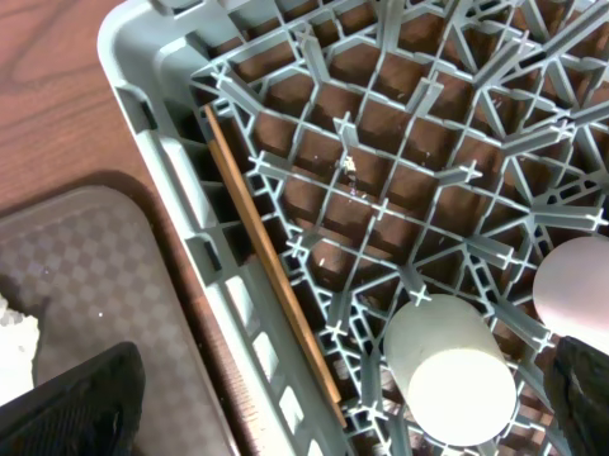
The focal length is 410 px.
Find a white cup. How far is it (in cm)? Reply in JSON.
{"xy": [452, 373], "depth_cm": 22.0}
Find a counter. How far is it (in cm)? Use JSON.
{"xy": [13, 76], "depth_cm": 34.0}
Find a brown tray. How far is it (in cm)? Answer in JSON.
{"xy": [103, 279], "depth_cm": 34.0}
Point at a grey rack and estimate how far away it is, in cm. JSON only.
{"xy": [445, 151], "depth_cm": 31.7}
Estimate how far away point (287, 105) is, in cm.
32.3
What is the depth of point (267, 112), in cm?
31.0
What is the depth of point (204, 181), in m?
0.288
